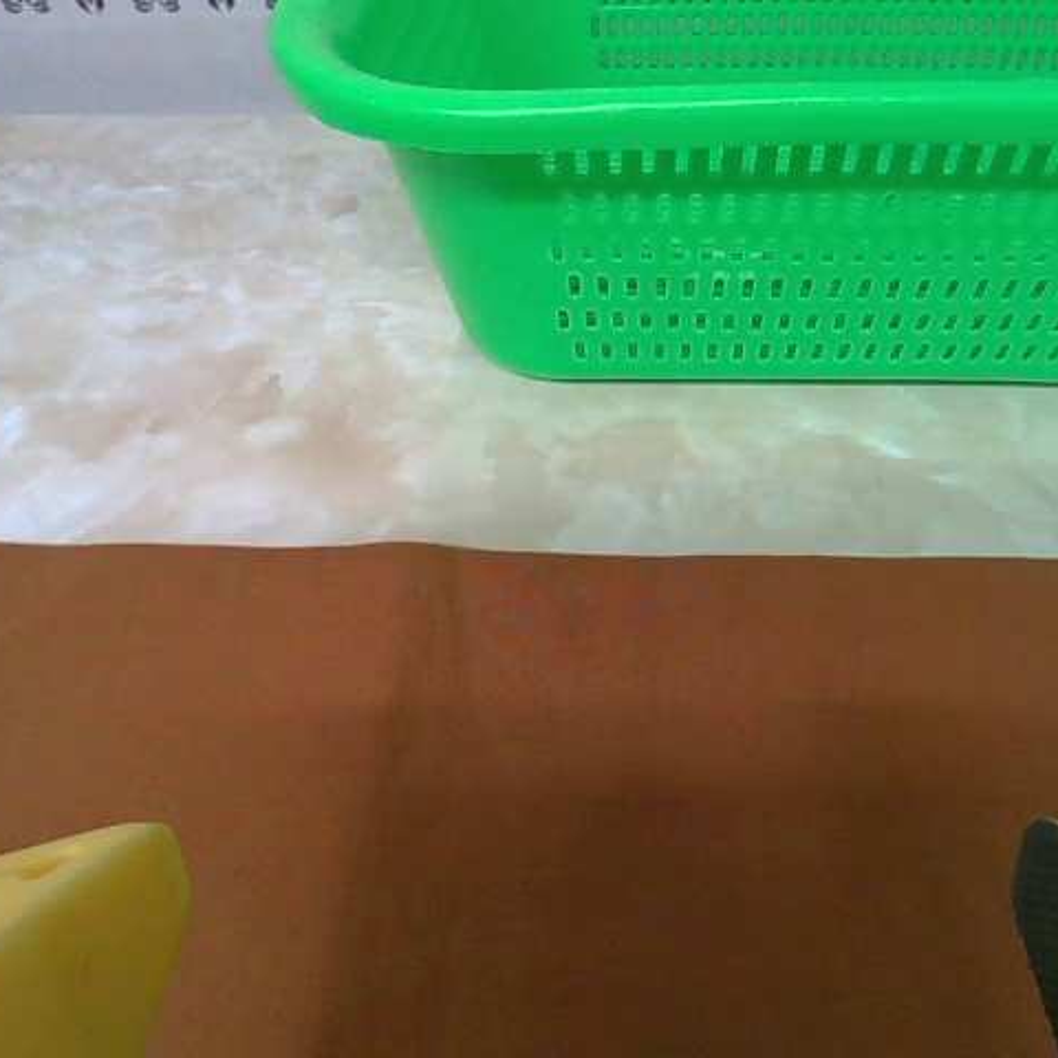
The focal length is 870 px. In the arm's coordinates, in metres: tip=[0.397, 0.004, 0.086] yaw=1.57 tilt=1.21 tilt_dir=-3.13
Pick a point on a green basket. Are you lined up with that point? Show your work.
Green basket: at (869, 243)
Going straight down, the gripper lands at: (621, 1042)
Error right in the picture ≈ 0.064 m
Error up in the picture ≈ 0.154 m
Picture right, in the arm's axes = (cos(yaw), sin(yaw)) = (cos(1.57), sin(1.57)) = (0.001, 1.000)
Picture up, in the arm's axes = (-sin(yaw), cos(yaw)) = (-1.000, 0.001)
Move = error right · picture right + error up · picture up = 0.064 · (0.001, 1.000) + 0.154 · (-1.000, 0.001) = (-0.154, 0.064) m
Target = tip + move = (0.397, 0.004) + (-0.154, 0.064) = (0.243, 0.068) m
Length of the move = √((-0.154)² + 0.064²) = 0.167 m
Lined up (within 0.02 m)? 0.167 ≥ 0.02, so no
